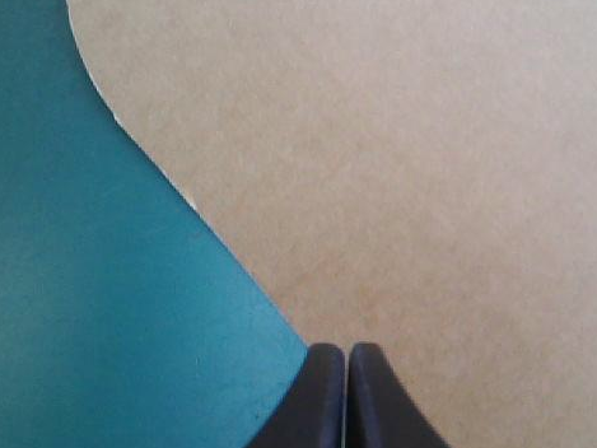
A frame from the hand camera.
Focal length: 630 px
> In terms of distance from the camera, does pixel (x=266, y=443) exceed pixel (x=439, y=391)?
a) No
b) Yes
a
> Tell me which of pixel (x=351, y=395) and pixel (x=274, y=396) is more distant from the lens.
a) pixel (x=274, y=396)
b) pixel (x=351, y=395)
a
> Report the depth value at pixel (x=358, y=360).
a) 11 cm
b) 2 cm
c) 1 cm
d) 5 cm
a
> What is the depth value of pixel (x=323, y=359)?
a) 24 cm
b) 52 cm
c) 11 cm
c
